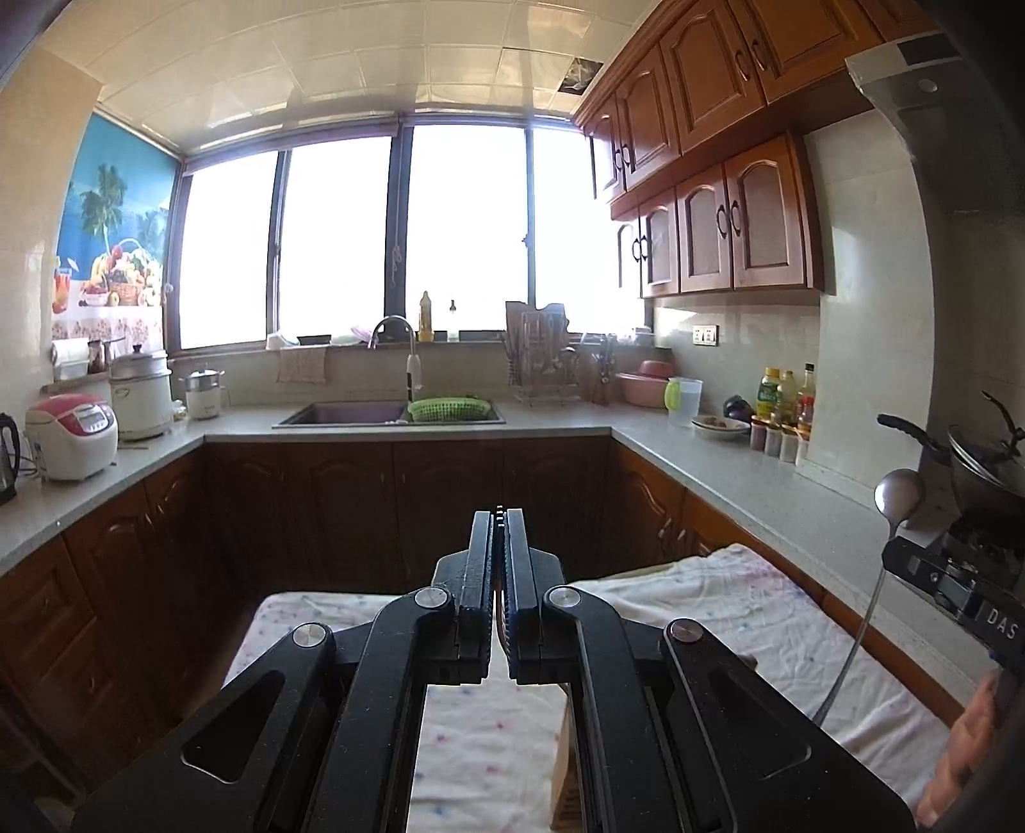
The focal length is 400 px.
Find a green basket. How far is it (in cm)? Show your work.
Pixel: (453, 409)
Endpoints: (409, 411), (491, 408)
Apparent span = √((491 − 409)² + (411 − 408)²) = 82 px
True span ≈ 28.4 cm
Distance = focal length × true span / apparent span = 400 × 28.4 / 82 = 138.5 cm
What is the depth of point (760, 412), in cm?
109.0
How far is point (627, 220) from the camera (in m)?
1.569
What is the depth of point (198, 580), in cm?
97.9
